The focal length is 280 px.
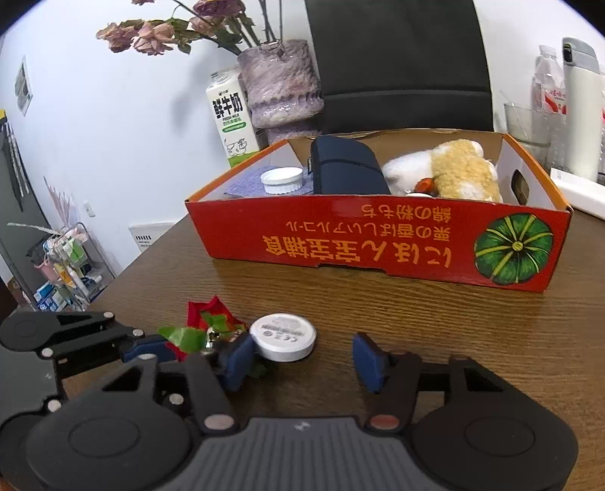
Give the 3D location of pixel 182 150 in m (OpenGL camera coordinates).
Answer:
(-0.338, 0.276, -0.721)

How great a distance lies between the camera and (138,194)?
0.92 meters

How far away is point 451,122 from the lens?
335 mm

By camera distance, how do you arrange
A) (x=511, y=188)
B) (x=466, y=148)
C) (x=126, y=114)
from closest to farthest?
(x=466, y=148)
(x=511, y=188)
(x=126, y=114)

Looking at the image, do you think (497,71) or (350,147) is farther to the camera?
(497,71)

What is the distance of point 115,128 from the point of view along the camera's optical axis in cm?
77.6

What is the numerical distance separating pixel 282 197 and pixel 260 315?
9.1cm

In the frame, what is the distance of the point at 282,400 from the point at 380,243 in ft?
0.41

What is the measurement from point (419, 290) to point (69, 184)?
69.20 inches

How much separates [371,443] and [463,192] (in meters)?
0.20

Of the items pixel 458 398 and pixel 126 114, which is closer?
pixel 458 398

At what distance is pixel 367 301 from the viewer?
0.20m

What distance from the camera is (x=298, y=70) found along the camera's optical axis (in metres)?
0.40

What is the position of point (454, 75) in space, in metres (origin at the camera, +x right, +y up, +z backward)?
(0.205, 0.240, -0.295)

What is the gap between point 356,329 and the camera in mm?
177

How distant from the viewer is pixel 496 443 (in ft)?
0.12

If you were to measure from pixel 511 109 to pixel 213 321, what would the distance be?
18.09 inches

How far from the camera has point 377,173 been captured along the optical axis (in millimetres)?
250

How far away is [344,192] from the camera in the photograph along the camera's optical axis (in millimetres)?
222

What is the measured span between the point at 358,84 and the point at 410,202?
295 mm

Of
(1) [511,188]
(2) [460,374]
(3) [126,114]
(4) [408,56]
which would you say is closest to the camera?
(2) [460,374]

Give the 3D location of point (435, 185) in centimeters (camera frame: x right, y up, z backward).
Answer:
(11.4, 5.4, -22.1)

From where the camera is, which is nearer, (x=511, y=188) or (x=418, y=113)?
(x=511, y=188)
